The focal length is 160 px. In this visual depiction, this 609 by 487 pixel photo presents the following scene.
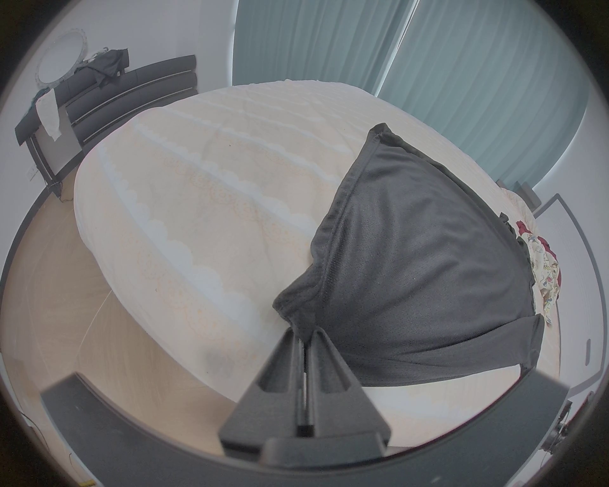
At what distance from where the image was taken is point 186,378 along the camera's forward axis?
2.63 inches

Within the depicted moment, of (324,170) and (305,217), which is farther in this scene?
(324,170)

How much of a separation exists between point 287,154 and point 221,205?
0.104 m

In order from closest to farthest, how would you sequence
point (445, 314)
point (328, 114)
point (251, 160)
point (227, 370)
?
point (227, 370) → point (445, 314) → point (251, 160) → point (328, 114)

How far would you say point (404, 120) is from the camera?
0.561 meters

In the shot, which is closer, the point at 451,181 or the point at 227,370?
the point at 227,370

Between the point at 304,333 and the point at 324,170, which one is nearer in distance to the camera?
the point at 304,333

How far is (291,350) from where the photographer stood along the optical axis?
0.218ft

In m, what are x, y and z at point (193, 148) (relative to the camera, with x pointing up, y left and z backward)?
(0.111, 0.129, -0.154)

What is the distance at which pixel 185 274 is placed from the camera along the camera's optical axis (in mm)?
89

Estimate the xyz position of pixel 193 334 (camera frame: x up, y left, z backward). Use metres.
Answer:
(-0.052, 0.063, -0.077)

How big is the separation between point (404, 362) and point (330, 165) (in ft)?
0.677

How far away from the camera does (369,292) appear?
0.107m

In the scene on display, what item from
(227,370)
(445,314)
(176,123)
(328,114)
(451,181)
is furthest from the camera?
(328,114)

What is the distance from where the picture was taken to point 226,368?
7.3cm

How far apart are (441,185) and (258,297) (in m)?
0.320

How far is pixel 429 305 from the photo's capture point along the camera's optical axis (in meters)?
0.108

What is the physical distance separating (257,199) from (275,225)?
30 mm

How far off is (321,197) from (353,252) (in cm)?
6.2

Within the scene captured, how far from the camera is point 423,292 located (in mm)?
113

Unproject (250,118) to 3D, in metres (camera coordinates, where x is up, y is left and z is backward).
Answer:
(0.204, 0.087, -0.223)

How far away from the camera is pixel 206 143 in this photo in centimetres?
16.3

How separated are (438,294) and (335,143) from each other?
9.15 inches
